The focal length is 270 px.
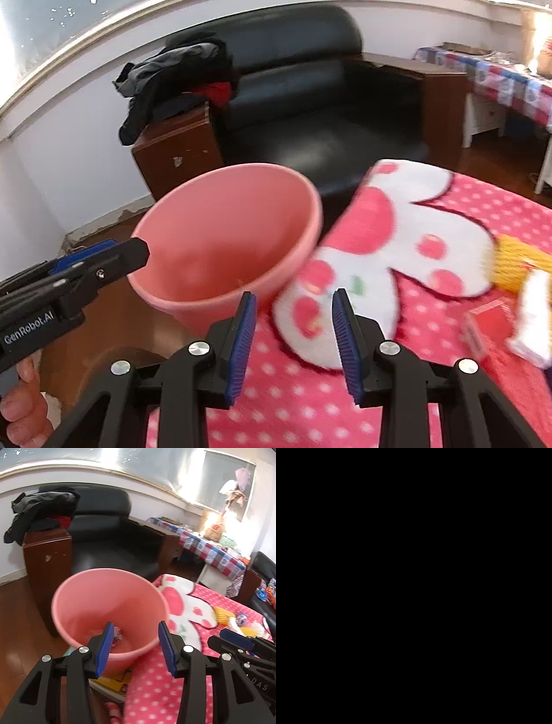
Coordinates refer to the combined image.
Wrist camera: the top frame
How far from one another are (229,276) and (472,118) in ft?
4.911

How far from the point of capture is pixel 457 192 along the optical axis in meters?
0.262

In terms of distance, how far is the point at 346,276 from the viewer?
22.6 centimetres

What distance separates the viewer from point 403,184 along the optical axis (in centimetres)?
28.6

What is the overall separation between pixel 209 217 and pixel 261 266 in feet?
0.402

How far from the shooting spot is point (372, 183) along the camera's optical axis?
30.4 centimetres

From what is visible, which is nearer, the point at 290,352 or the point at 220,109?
the point at 290,352

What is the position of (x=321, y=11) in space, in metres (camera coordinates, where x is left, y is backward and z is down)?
(-0.176, -0.869, -0.909)

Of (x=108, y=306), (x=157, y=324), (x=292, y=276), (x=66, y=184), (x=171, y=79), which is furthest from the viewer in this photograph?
(x=66, y=184)

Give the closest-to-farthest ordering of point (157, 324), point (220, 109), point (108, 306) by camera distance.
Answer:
point (220, 109) → point (157, 324) → point (108, 306)

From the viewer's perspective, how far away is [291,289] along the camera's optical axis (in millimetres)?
217

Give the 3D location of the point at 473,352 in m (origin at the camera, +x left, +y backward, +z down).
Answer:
(-0.145, -0.142, 0.095)

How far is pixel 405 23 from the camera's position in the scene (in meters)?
1.070

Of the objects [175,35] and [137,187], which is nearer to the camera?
[175,35]

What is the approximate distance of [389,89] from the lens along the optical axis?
701 millimetres

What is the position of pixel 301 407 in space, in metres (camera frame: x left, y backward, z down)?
(-0.015, -0.153, 0.126)

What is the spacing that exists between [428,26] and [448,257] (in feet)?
5.501

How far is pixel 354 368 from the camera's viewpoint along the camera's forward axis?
0.069 metres

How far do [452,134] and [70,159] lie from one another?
1.680 meters

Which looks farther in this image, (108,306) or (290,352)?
(108,306)

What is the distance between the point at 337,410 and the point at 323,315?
7.9cm

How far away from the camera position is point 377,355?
0.224 feet

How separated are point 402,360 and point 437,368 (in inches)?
0.52
